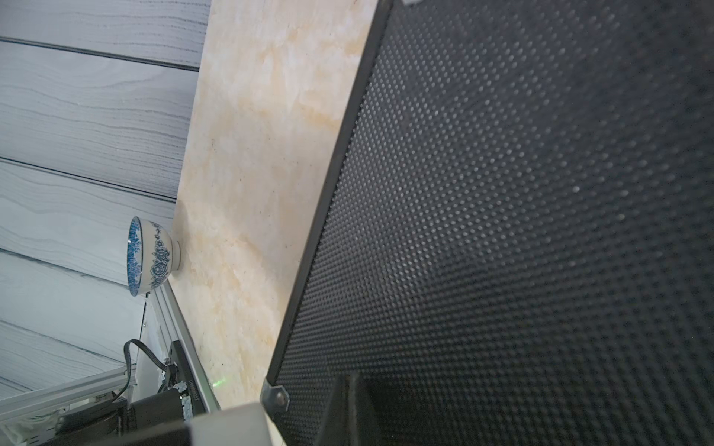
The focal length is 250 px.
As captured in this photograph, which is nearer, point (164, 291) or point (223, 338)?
point (223, 338)

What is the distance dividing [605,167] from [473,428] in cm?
7.3

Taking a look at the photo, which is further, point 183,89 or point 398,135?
point 183,89

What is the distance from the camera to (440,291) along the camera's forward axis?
8.0 cm

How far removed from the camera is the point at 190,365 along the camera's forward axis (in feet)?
1.145

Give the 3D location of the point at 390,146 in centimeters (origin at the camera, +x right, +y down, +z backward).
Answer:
(1.3, -2.7, -8.5)

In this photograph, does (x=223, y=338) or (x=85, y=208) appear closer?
(x=223, y=338)

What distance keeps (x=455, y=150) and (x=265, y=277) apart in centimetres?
21.8

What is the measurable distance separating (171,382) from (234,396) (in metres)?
0.141

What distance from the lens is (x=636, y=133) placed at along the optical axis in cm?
5.1

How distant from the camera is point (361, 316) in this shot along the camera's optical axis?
9.9 cm

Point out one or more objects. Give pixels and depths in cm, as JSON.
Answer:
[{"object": "blue-and-white bowl", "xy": [151, 257], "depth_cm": 34.9}]

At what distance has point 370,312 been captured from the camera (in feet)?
0.316

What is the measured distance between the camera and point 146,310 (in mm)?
492

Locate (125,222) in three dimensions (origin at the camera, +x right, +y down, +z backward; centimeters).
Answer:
(-41.3, -1.6, -45.3)

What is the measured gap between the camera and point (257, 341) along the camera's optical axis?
0.251 m

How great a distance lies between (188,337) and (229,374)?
140 millimetres

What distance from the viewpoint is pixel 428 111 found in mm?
76
